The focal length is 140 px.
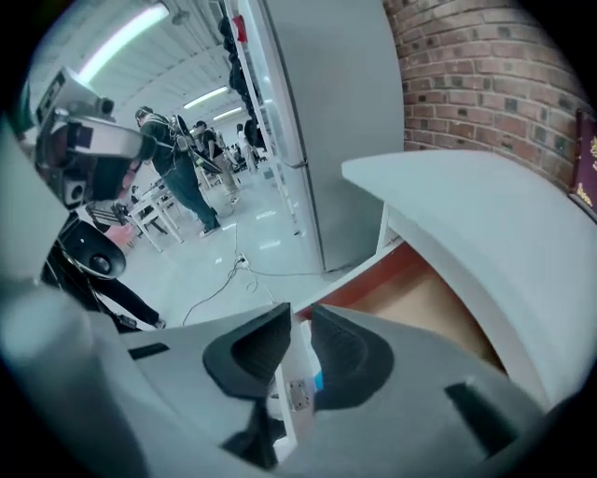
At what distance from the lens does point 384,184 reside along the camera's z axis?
0.112m

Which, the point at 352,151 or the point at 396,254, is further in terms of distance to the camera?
the point at 352,151

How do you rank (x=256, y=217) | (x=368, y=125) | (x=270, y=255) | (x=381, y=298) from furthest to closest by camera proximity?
(x=256, y=217), (x=270, y=255), (x=368, y=125), (x=381, y=298)

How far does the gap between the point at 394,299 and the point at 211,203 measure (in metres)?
3.390

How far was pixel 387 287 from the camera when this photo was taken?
0.823 ft

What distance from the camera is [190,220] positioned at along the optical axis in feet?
7.470

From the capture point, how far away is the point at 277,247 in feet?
3.985

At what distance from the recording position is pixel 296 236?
1270 millimetres

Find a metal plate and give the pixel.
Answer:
(299, 395)

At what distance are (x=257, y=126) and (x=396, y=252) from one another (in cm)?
102.5

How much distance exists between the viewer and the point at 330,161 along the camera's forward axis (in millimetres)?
497

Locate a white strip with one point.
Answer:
(291, 359)

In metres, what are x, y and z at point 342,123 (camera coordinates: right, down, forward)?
(0.150, -0.405, 0.421)

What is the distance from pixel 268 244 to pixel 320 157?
3.145 ft

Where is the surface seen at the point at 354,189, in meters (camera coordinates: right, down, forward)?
(0.240, -0.208, 0.592)

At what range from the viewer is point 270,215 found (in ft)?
5.531

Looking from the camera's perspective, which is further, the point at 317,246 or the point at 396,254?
the point at 317,246

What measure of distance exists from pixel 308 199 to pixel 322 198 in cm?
6.1

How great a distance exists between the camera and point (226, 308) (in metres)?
0.846
